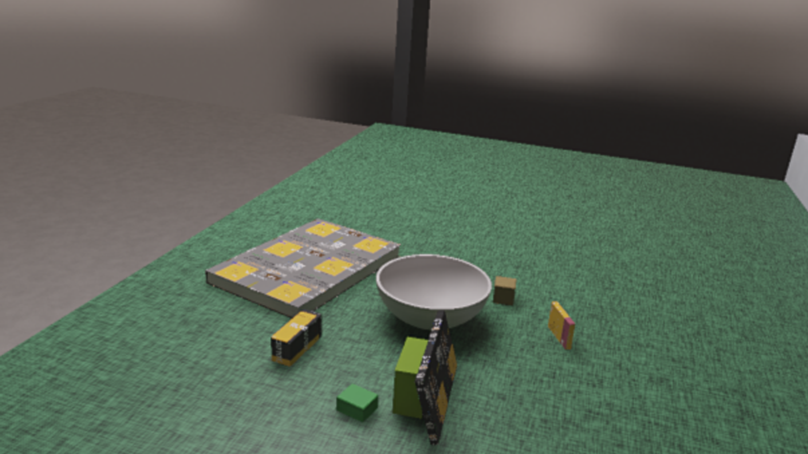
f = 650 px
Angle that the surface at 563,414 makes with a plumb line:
90°
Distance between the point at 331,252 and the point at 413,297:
0.17 metres
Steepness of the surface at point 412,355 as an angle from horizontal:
0°
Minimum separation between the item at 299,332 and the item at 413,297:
0.08 metres
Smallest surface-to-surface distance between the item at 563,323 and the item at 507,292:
0.06 metres
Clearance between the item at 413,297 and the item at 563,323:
0.09 metres
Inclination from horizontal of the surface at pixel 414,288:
42°
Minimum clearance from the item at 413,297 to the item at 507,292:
0.03 metres
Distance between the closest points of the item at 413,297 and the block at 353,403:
0.12 metres
